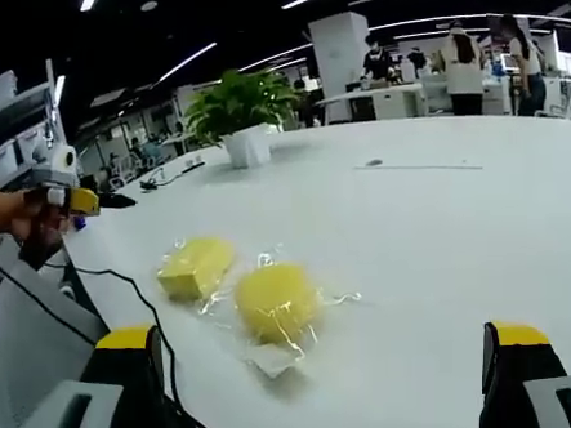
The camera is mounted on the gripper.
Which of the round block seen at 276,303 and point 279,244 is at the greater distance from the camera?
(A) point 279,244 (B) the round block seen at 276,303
A
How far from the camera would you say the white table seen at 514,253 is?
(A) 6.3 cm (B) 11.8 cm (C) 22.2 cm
C
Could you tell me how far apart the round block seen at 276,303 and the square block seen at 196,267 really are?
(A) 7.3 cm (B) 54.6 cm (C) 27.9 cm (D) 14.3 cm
D
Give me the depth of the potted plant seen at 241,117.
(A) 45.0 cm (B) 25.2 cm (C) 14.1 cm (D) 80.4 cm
D
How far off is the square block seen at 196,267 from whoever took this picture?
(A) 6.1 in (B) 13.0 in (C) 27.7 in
B
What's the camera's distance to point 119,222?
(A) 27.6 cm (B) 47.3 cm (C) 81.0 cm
C
